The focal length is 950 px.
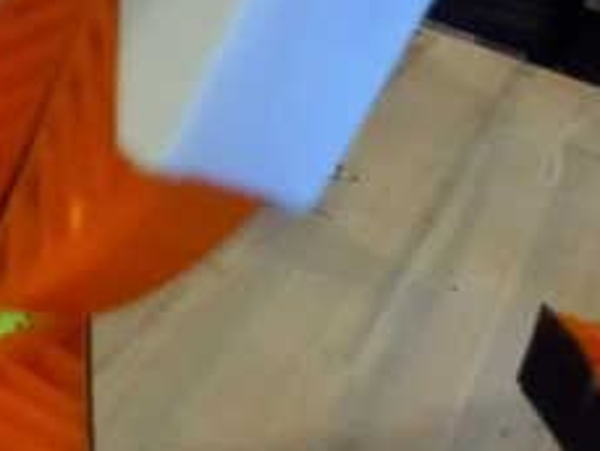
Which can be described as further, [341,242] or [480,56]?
[480,56]

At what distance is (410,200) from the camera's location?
65.4cm

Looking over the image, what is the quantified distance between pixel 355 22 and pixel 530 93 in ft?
2.64

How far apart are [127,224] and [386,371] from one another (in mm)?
360

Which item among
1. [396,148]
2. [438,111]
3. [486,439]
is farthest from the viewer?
[438,111]

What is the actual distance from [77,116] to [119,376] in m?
0.29

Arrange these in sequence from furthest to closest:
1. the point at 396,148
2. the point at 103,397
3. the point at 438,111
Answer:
the point at 438,111 > the point at 396,148 > the point at 103,397

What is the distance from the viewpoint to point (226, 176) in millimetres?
128

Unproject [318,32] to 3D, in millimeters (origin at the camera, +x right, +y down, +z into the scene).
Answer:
(2, -24, 125)

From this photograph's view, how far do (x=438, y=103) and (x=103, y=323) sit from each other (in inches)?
17.68

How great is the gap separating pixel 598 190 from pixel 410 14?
65.3 cm

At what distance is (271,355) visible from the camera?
0.47 meters

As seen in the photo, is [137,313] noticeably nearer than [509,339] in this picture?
Yes

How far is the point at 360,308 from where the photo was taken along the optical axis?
0.53 m

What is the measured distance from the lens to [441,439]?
1.475 ft

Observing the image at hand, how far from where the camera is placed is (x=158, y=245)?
0.463ft

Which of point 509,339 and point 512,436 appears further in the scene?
point 509,339

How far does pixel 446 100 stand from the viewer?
2.728 ft

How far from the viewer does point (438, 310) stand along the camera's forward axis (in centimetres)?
54.6

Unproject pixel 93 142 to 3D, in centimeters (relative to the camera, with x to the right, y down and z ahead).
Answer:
(-3.1, -1.3, 14.1)

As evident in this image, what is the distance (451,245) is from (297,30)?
502 millimetres

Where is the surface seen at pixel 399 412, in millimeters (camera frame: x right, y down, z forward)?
(45, 87, 457)

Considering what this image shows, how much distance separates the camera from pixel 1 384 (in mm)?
145
